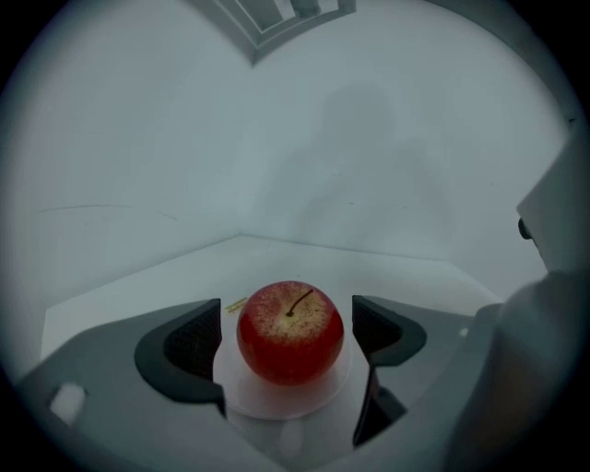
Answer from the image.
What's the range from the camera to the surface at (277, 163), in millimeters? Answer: The surface at (277, 163) sits about 458 mm away.
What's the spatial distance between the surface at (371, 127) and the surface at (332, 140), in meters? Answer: It's about 0.140 m.
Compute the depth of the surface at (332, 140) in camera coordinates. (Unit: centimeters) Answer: 39.3 cm.
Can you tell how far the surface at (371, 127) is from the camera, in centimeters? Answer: Roughly 34.8 cm.
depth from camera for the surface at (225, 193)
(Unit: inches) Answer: The depth is 18.3 in.
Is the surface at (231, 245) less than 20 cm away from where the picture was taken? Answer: no
